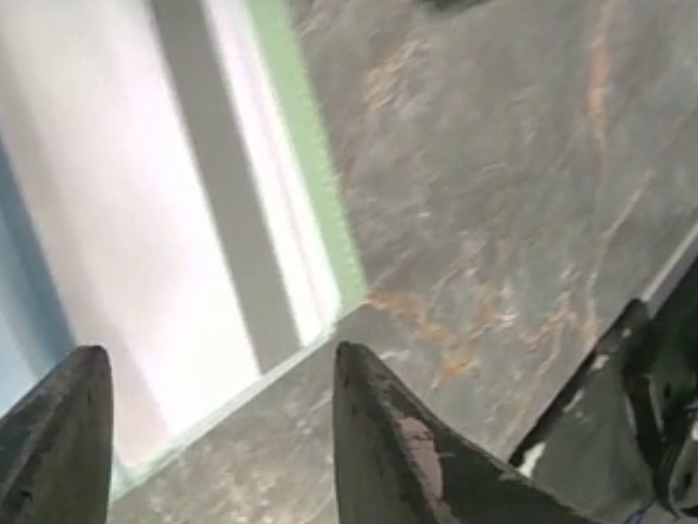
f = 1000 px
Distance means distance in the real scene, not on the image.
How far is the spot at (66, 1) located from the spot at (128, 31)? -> 0.013m.
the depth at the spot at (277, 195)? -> 0.202m.
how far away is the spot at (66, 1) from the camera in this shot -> 0.163m.
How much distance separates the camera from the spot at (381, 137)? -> 0.249m.
